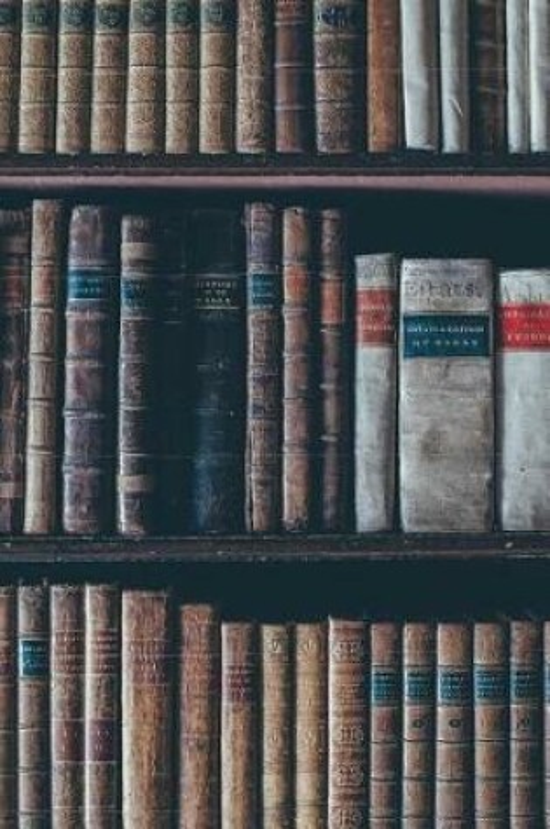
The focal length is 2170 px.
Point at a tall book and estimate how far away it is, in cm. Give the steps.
Location: (91, 369)
Edge pixels: (84, 533), (91, 205)
Span in pixels = sqrt((91 - 84)^2 + (533 - 205)^2) = 328 px
Real span: about 24.1 cm
Distance = focal length * real span / span in pixels = 2170 * 24.1 / 328 = 159.4 cm
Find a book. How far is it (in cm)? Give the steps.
Location: (447, 395)
Edge pixels: (447, 262), (447, 531)
Span in pixels = 531 - 262 = 269 px
Real span: about 19.7 cm
Distance = focal length * real span / span in pixels = 2170 * 19.7 / 269 = 158.9 cm
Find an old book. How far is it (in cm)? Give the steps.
Location: (42, 367)
Edge pixels: (39, 531), (49, 199)
Span in pixels = sqrt((49 - 39)^2 + (531 - 199)^2) = 332 px
Real span: about 24.4 cm
Distance = focal length * real span / span in pixels = 2170 * 24.4 / 332 = 159.5 cm
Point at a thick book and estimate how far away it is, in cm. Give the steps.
Location: (376, 390)
Edge pixels: (372, 253), (372, 529)
Span in pixels = 529 - 253 = 276 px
Real span: about 20.4 cm
Distance = focal length * real span / span in pixels = 2170 * 20.4 / 276 = 160.4 cm
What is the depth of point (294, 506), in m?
1.587
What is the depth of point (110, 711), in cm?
159.5
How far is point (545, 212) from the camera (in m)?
1.753
